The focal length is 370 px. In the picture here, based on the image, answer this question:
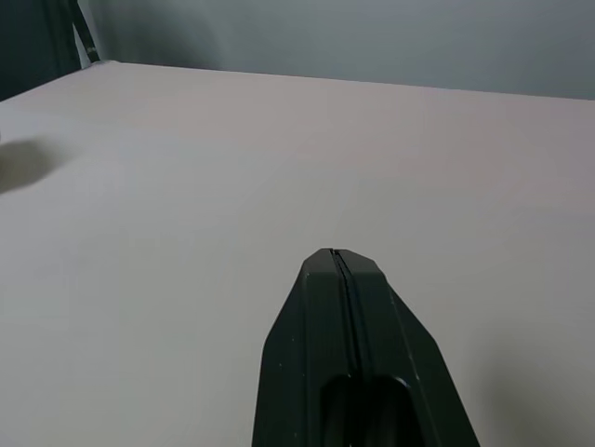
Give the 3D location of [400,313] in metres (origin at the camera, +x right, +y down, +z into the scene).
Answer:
(0.020, 0.017, 0.068)

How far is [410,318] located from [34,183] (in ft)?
1.100

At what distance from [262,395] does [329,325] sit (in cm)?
1.6

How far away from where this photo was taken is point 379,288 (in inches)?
2.83

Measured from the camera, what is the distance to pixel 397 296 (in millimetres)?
72

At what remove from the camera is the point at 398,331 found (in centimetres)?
6.4

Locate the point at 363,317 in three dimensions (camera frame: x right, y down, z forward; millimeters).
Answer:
(13, 17, 66)

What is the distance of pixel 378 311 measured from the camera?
0.221 feet

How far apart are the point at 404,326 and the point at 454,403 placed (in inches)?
0.56

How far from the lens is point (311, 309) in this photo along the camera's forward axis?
0.067 meters

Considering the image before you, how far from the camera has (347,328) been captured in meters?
0.064

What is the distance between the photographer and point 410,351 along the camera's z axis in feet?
0.204

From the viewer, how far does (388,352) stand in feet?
0.200

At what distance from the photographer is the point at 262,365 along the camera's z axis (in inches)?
2.53

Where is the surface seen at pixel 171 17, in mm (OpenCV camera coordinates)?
(-275, -467, 824)

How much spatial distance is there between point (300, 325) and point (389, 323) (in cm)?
1.6
